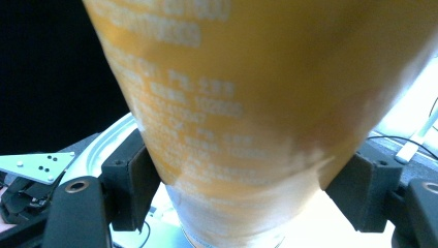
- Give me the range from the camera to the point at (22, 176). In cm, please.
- approx. 27.0 cm
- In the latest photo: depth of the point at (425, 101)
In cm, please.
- approx. 189.2 cm
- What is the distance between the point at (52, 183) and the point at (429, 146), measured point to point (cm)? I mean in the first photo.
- approx. 198.4 cm
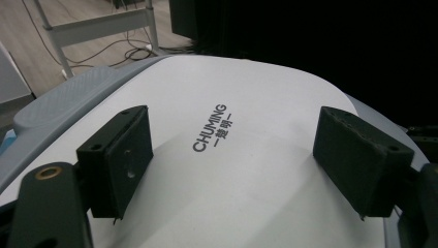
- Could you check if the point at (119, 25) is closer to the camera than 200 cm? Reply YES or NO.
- YES
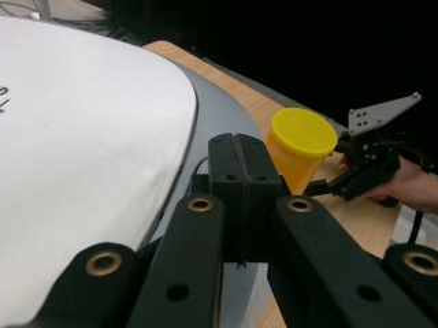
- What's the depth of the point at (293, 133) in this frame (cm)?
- approx. 30.8 cm
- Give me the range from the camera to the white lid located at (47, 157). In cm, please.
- approx. 10.3 cm
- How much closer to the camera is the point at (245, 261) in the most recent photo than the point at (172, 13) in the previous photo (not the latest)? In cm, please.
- 184.1 cm
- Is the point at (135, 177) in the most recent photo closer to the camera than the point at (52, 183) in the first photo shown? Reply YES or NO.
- YES
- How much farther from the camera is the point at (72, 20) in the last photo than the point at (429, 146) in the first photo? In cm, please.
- 37.5 cm
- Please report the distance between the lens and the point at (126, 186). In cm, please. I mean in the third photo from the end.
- approx. 7.0 cm
